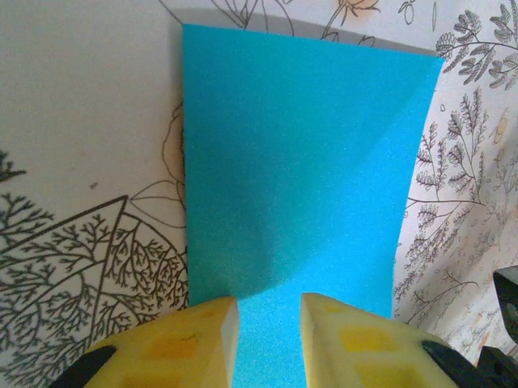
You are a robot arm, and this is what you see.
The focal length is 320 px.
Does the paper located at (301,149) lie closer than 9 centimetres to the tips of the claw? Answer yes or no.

Yes.

